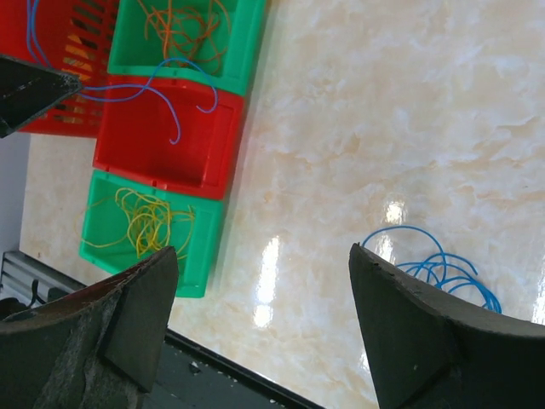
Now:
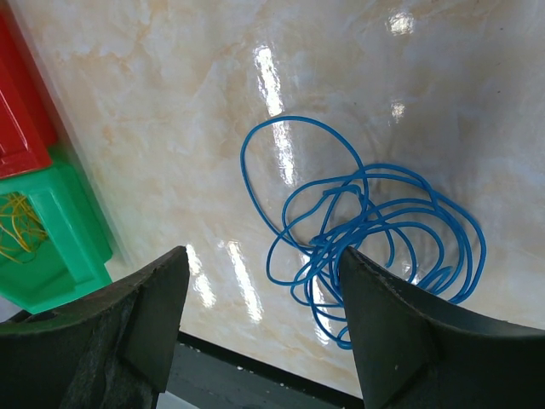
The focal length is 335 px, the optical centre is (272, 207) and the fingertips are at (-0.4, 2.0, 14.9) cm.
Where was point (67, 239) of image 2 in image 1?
[199, 250]
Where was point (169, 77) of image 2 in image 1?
[337, 181]
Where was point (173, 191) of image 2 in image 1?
[298, 242]
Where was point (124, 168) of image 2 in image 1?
[265, 219]
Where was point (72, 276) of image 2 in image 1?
[184, 278]
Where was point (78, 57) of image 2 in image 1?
[278, 152]
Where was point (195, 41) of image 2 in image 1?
[363, 171]
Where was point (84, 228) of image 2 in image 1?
[212, 248]
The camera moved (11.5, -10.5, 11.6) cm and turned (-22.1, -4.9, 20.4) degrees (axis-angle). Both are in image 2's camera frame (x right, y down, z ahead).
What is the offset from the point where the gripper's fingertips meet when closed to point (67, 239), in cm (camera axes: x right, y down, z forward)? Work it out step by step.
In image 1: (199, 250)
Lens distortion: small
Corrected for the turn = (199, 250) rotated by (22.1, 4.9, -20.4) degrees = (224, 140)
Disparity in x = 224 - 67 = 157 px
Pixels from centre = 224 - 272 = -48 px
Depth = (focal length * move right - pixels from centre * move ahead) / disparity = (335 * 11.5 - (-48) * 11.6) / 157 = (3852.5 - (-556.8)) / 157 = 4409.3 / 157 = 28.1 cm
Right of the camera ≈ -17.4 cm
Down from the camera ≈ 2.7 cm
Offset = (right, down, depth) - fingertips = (-17.4, 2.7, 28.1) - (-0.4, 2.0, 14.9) = (-17.0, 0.7, 13.2) cm
Would the fingertips close on that exact spot? no
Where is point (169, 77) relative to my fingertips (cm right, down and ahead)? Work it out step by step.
In image 1: (337, 181)
Lens distortion: small
Corrected for the turn = (337, 181) rotated by (22.1, 4.9, -20.4) degrees = (337, 9)
Disparity in x = 337 - 169 = 168 px
Pixels from centre = 337 - 272 = 65 px
Depth = (focal length * move right - pixels from centre * move ahead) / disparity = (335 * 11.5 - 65 * 11.6) / 168 = (3852.5 - 754) / 168 = 3098.5 / 168 = 18.4 cm
Right of the camera ≈ -5.8 cm
Down from the camera ≈ -7.3 cm
Offset = (right, down, depth) - fingertips = (-5.8, -7.3, 18.4) - (-0.4, 2.0, 14.9) = (-5.4, -9.3, 3.5) cm
Would the fingertips close on that exact spot? no
